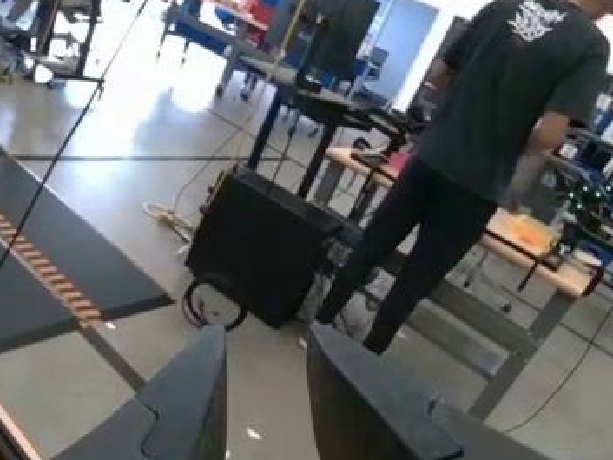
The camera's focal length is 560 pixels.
What's the distance to the point at (485, 143) from the camera position? Answer: Looks like 2.10 m.
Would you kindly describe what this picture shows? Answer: A tilted view from a gripper shows a person in dark clothes standing at a workbench in a bright workshop or lab, with a black box-shaped object and cables on the floor nearby.
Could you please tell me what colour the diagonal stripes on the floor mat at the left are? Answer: Orange and black
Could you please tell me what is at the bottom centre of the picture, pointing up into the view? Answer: Those are the two dark fingers of a gripper.
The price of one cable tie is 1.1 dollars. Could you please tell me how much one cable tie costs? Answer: One cable tie costs 1.1 dollars.
